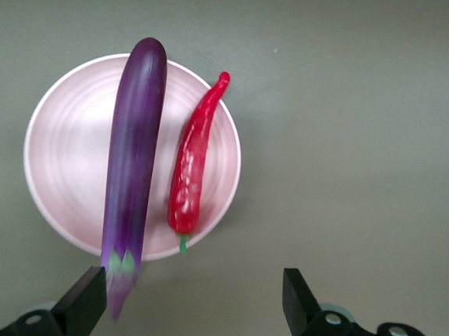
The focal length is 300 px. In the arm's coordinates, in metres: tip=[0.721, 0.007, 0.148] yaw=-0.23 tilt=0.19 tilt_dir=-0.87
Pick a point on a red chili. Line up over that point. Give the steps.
Red chili: at (192, 173)
Going straight down, the gripper lands at: (183, 201)
Offset right in the image ≈ 0.009 m
Offset up in the image ≈ 0.027 m
Image right, in the arm's axes = (cos(yaw), sin(yaw)) = (cos(-0.23), sin(-0.23)) = (0.974, -0.228)
Image up, in the arm's axes = (-sin(yaw), cos(yaw)) = (0.228, 0.974)
Move = offset right × image right + offset up × image up = 0.009 × (0.974, -0.228) + 0.027 × (0.228, 0.974) = (0.015, 0.024) m
Goal = tip + move = (0.721, 0.007) + (0.015, 0.024) = (0.736, 0.031) m
Length of the move = √(0.015² + 0.024²) = 0.028 m
Lined up before moving (within 0.02 m)? 0.028 ≥ 0.02, so no
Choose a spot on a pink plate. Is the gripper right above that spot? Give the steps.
Pink plate: at (65, 164)
Going straight down, the gripper lands at: (183, 201)
Offset right in the image ≈ -0.110 m
Offset up in the image ≈ 0.035 m
Image right, in the arm's axes = (cos(yaw), sin(yaw)) = (cos(-0.23), sin(-0.23)) = (0.974, -0.228)
Image up, in the arm's axes = (-sin(yaw), cos(yaw)) = (0.228, 0.974)
Move = offset right × image right + offset up × image up = -0.110 × (0.974, -0.228) + 0.035 × (0.228, 0.974) = (-0.099, 0.059) m
Goal = tip + move = (0.721, 0.007) + (-0.099, 0.059) = (0.622, 0.066) m
Length of the move = √((-0.099)² + 0.059²) = 0.115 m
Lined up (within 0.02 m)? 0.115 ≥ 0.02, so no
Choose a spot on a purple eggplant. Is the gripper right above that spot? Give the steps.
Purple eggplant: at (131, 173)
Going straight down, the gripper lands at: (183, 201)
Offset right in the image ≈ -0.043 m
Offset up in the image ≈ 0.035 m
Image right, in the arm's axes = (cos(yaw), sin(yaw)) = (cos(-0.23), sin(-0.23)) = (0.974, -0.228)
Image up, in the arm's axes = (-sin(yaw), cos(yaw)) = (0.228, 0.974)
Move = offset right × image right + offset up × image up = -0.043 × (0.974, -0.228) + 0.035 × (0.228, 0.974) = (-0.034, 0.044) m
Goal = tip + move = (0.721, 0.007) + (-0.034, 0.044) = (0.687, 0.051) m
Length of the move = √((-0.034)² + 0.044²) = 0.056 m
Lined up (within 0.02 m)? 0.056 ≥ 0.02, so no
